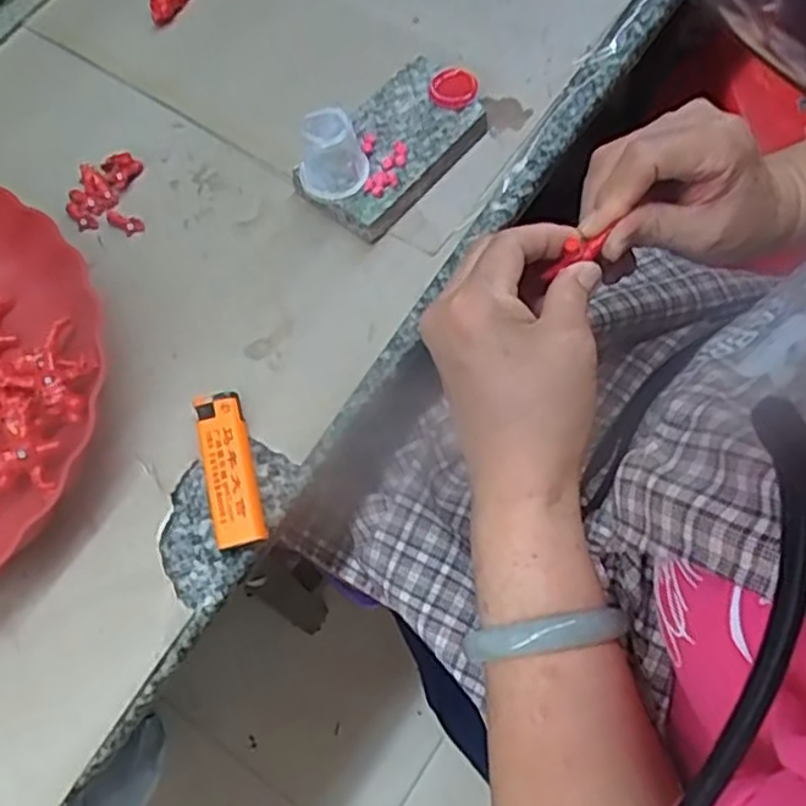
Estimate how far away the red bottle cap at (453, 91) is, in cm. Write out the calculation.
Edges: (428, 88), (478, 88)
Actual size ≈ 2.9 cm
Apparent size = 478 - 428 = 50 px
Focal length ≈ 790 px
Distance from the camera = focal length * actual size / apparent size = 790 * 2.9 / 50 = 45.8 cm
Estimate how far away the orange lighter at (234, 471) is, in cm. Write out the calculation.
Edges: (216, 394), (243, 545)
Actual size ≈ 7.5 cm
Apparent size = sqrt((243 - 216)^2 + (545 - 394)^2) = 153 px
Distance from the camera = focal length * actual size / apparent size = 790 * 7.5 / 153 = 38.7 cm
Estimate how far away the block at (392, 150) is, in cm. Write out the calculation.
Edges: (340, 222), (477, 86)
Actual size ≈ 10.9 cm
Apparent size = sqrt((477 - 340)^2 + (222 - 86)^2) = 193 px
Distance from the camera = focal length * actual size / apparent size = 790 * 10.9 / 193 = 44.6 cm
